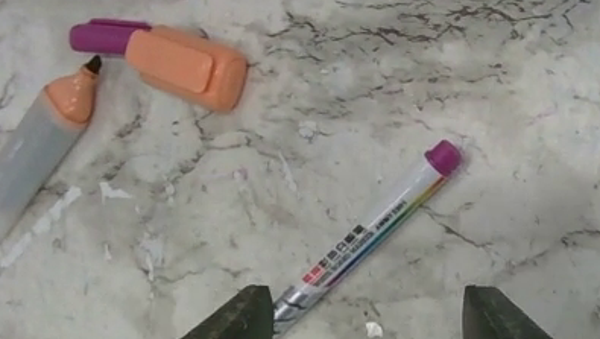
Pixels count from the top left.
[INFO] which nearer the point at [286, 152] vs the point at [511, 107]: the point at [511, 107]
[INFO] estimated depth of the point at [180, 38]: 25 centimetres
[INFO] range the point at [549, 327] to the point at [529, 25]: 9 centimetres
[INFO] the point at [362, 265] observed depth: 22 centimetres
[INFO] farther target (the point at [529, 25], the point at [152, 310]): the point at [152, 310]
[INFO] the point at [549, 327] observed depth: 19 centimetres
[INFO] range the point at [511, 107] to the point at [286, 152]: 8 centimetres
